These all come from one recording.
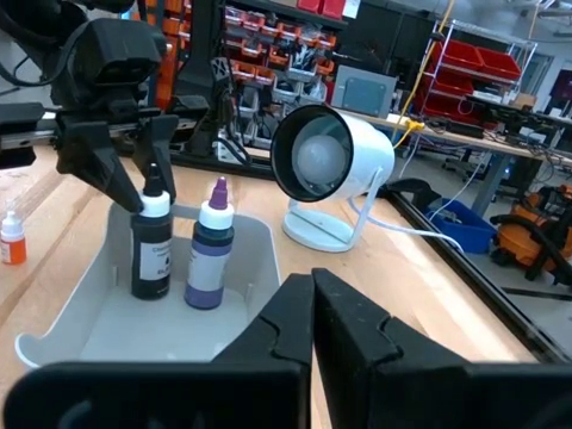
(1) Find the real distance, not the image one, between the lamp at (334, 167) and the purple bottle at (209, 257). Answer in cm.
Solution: roughly 20.4 centimeters
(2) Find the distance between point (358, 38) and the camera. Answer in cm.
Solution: roughly 412.5 centimeters
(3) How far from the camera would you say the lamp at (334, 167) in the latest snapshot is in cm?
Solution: roughly 45.6 centimeters
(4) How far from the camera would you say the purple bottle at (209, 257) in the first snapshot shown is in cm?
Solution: roughly 31.7 centimeters
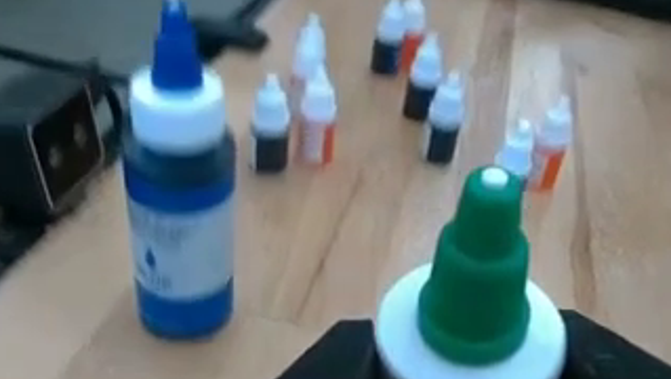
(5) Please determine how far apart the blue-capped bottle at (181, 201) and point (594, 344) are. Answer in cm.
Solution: roughly 15.5 centimeters
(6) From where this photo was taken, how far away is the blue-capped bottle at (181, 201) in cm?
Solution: roughly 21.7 centimeters
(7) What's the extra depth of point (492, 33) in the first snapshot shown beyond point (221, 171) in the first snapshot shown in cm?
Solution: roughly 375.1 centimeters
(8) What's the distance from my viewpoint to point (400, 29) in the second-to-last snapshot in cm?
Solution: roughly 415.0 centimeters
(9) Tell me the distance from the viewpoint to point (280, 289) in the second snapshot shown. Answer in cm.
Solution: roughly 28.0 centimeters
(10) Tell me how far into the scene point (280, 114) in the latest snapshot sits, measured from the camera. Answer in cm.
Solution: roughly 32.9 centimeters
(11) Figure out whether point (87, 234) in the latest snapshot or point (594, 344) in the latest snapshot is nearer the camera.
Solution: point (594, 344) in the latest snapshot
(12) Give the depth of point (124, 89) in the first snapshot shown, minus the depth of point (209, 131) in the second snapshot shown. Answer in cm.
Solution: 11.0 centimeters
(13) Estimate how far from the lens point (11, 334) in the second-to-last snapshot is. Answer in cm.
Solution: roughly 27.4 centimeters
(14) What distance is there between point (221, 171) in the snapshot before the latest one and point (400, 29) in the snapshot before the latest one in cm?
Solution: roughly 418.0 centimeters
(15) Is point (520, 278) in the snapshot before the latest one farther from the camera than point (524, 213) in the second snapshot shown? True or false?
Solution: true
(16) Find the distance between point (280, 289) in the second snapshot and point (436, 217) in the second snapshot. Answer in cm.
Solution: roughly 9.0 centimeters
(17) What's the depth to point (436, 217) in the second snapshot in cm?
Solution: roughly 32.8 centimeters
